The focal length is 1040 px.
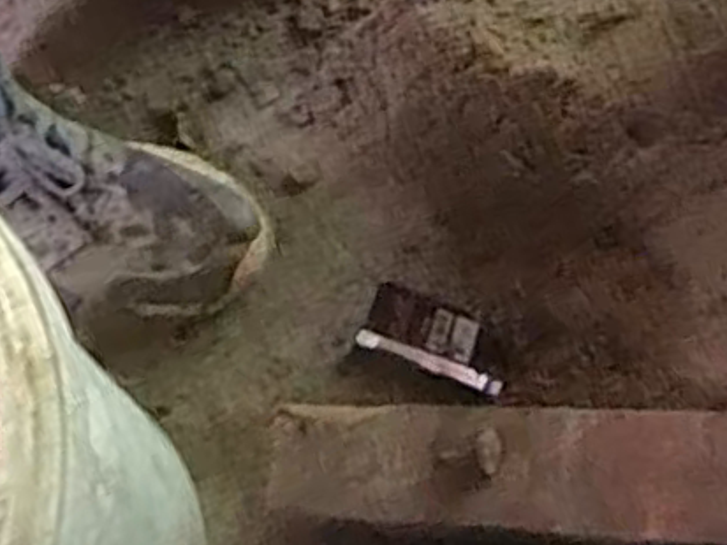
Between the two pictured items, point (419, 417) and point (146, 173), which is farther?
point (146, 173)

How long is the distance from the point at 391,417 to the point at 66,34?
1.387ft

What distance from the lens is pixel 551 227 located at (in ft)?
2.211

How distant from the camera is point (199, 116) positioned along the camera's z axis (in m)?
0.758

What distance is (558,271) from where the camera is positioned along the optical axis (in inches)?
26.39

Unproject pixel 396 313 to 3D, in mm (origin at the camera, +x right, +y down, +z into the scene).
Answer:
(23, 28, 693)

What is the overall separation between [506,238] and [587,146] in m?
0.083

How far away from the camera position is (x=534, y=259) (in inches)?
26.73

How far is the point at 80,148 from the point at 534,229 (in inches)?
11.48

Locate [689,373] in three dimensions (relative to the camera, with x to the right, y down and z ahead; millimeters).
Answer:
(196, 61, 613)

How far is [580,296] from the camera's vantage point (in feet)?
2.168

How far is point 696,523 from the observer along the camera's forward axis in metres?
0.462

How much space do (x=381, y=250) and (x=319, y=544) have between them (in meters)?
0.197

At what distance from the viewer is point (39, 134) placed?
64.7 centimetres

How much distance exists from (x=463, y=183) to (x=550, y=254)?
0.082 m

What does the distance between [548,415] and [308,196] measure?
29.2cm

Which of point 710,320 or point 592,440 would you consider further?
point 710,320

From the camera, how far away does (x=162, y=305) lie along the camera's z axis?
0.697m

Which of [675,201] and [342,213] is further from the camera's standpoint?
[342,213]

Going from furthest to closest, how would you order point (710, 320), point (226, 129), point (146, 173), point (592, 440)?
point (226, 129) → point (146, 173) → point (710, 320) → point (592, 440)

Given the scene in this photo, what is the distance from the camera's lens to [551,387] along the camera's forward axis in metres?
0.663

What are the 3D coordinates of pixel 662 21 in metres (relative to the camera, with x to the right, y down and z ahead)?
(0.217, -0.182, 0.732)

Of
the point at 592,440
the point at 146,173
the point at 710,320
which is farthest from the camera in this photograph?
the point at 146,173
